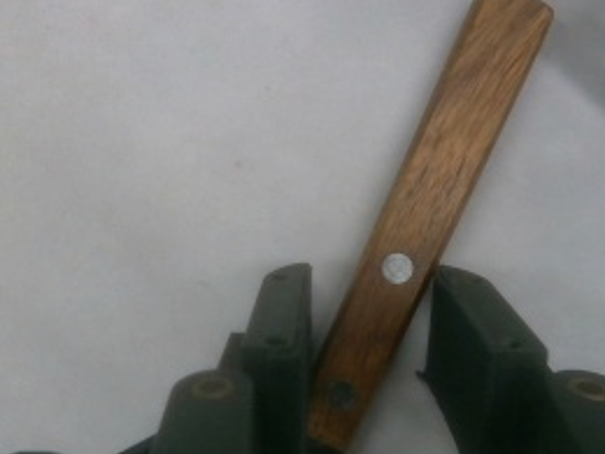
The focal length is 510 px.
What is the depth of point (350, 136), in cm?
11.1
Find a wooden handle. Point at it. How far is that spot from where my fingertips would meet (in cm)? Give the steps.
Where the fingertips would meet: pixel (365, 299), depth ~ 11.2 cm
Wooden handle: pixel (508, 19), depth ~ 8.4 cm
Ahead = object depth - fingertip depth = 8.4 - 11.2 = -2.8 cm
Right of the fingertips ~ 2.2 cm
Down from the fingertips ~ -4.8 cm
Total distance = sqrt(ahead**2 + right**2 + down**2) = sqrt((-2.8)**2 + 2.2**2 + (-4.8)**2) = 6.0 cm
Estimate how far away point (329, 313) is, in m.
0.111
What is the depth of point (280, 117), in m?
0.111
